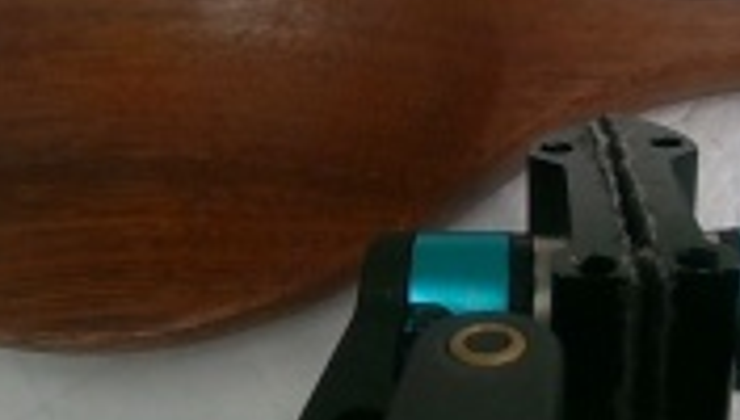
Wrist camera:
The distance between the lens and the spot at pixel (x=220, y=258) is 0.118 m.
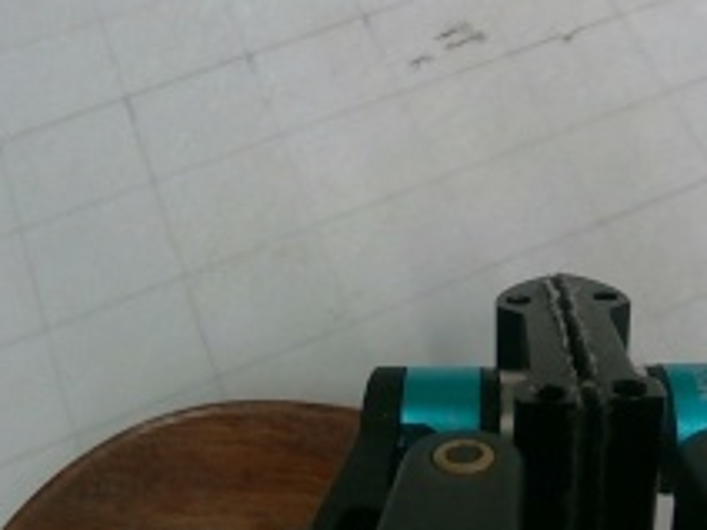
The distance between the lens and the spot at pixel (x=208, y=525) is 0.096 m.
